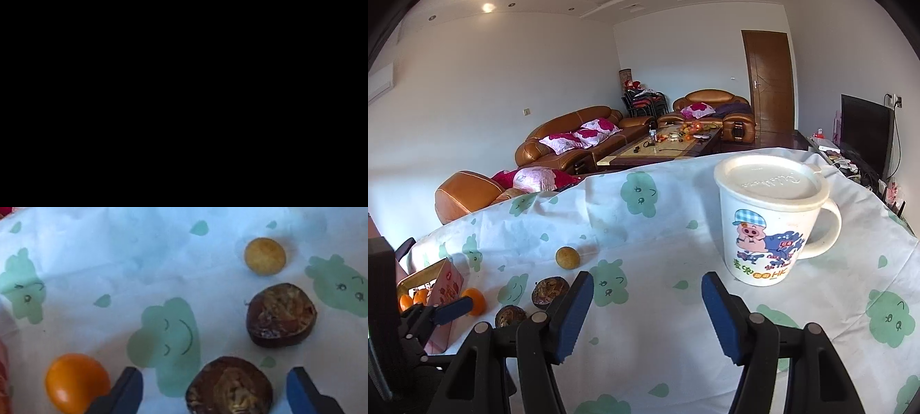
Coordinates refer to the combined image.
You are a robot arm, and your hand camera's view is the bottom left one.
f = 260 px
The estimated width of the small yellow round fruit at (265, 256) is 0.029 metres.
The camera is separated from the orange at (77, 384) by 0.112 metres.
From where the picture was taken, the small yellow round fruit at (265, 256) is about 0.172 metres away.
